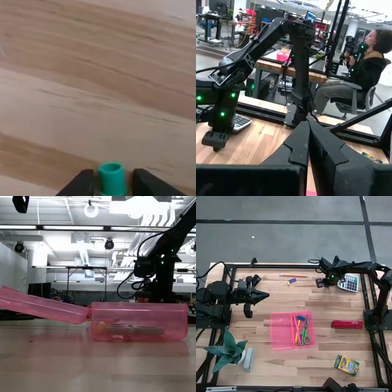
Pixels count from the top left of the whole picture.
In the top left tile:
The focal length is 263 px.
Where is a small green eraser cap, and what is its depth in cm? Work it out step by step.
Pixel: (110, 184)
Edges: (99, 193), (126, 191)
Apparent span = √((126 − 99)² + (193 − 191)²) = 27 px
True span ≈ 1.0 cm
Depth = focal length × true span ÷ apparent span = 263 × 1.0 ÷ 27 = 9.7 cm
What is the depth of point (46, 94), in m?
0.097
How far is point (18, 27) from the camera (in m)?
0.092
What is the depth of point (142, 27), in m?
0.091
